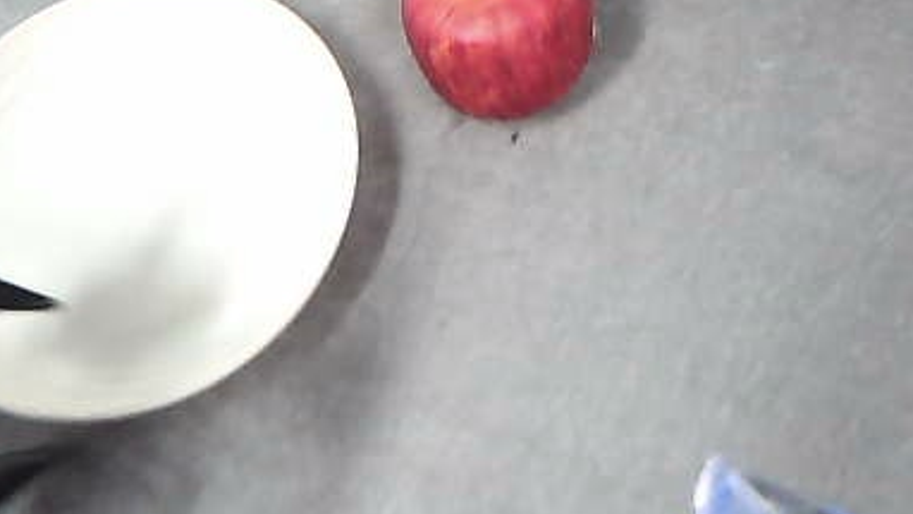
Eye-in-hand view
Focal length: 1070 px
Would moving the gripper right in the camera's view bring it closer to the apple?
yes
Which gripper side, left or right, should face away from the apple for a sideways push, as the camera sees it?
left
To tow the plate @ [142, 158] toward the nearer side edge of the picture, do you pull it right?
no
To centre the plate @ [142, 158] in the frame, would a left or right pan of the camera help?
left
